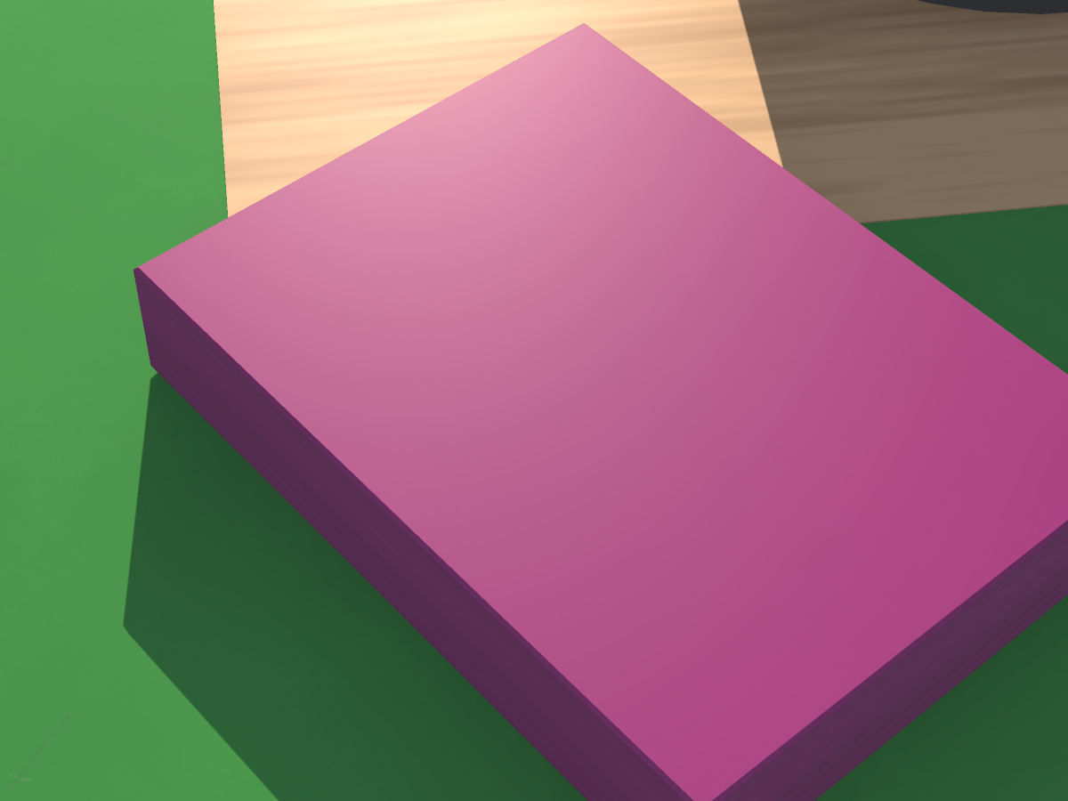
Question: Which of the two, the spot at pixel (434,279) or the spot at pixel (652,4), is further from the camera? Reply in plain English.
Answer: The spot at pixel (652,4) is further.

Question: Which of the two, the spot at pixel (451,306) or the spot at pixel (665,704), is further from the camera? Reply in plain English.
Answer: The spot at pixel (451,306) is further.

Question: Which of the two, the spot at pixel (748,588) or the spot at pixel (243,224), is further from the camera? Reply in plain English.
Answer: The spot at pixel (243,224) is further.

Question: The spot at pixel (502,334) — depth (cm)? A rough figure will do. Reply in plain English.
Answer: Depth: 43 centimeters.

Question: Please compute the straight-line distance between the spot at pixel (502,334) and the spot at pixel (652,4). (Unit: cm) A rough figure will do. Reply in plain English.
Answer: 15 centimeters or so.

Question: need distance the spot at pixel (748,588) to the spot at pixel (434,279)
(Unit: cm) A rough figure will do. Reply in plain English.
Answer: About 10 centimeters, straight-line.

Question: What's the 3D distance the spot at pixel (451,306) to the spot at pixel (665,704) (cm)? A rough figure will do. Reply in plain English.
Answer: They're about 10 centimeters apart.

